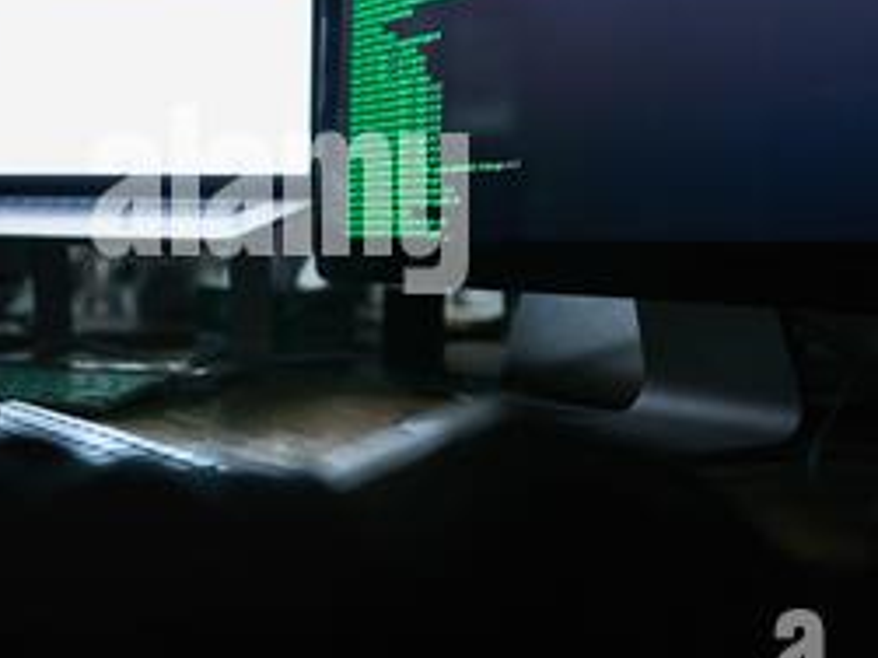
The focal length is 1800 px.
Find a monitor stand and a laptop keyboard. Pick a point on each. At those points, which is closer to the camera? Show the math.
Monitor stand: at (659, 372), depth ≈ 125.7 cm
Laptop keyboard: at (89, 208), depth ≈ 171.6 cm
Compare the depths: 125.7 < 171.6
Answer: monitor stand
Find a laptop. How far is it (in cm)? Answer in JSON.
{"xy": [134, 96], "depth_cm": 170.9}
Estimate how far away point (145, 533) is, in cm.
82.1
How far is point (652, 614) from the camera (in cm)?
83.2
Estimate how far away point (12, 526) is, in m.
0.820
